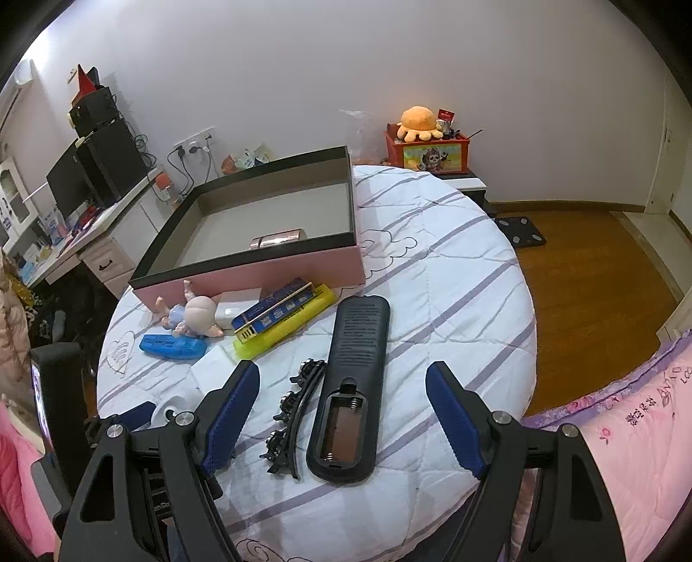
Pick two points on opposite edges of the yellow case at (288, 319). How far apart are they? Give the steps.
Actual size ~ 10.4 cm
Edge pixels: (236, 353), (333, 292)
Apparent size = sqrt((333 - 236)**2 + (353 - 292)**2) = 115 px
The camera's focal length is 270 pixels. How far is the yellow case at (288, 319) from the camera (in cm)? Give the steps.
Depth = focal length * actual size / apparent size = 270 * 10.4 / 115 = 24.4 cm
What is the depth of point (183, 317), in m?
0.238
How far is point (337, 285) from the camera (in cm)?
25.7
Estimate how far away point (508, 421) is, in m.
0.067
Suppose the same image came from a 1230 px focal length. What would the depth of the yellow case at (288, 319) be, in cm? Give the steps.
Depth = focal length * actual size / apparent size = 1230 * 10.4 / 115 = 111.2 cm
